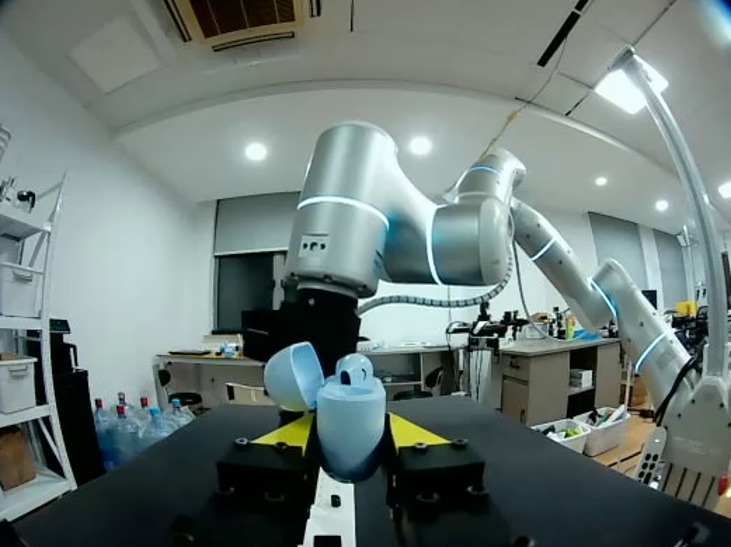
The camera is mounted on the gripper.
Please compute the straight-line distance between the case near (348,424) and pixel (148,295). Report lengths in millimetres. 2811mm
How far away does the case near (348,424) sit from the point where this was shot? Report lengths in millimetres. 102mm
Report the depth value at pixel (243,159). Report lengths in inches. 93.1in
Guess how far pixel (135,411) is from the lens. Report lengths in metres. 1.310m
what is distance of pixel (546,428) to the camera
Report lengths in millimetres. 1359mm
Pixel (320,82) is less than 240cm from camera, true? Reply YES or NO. YES
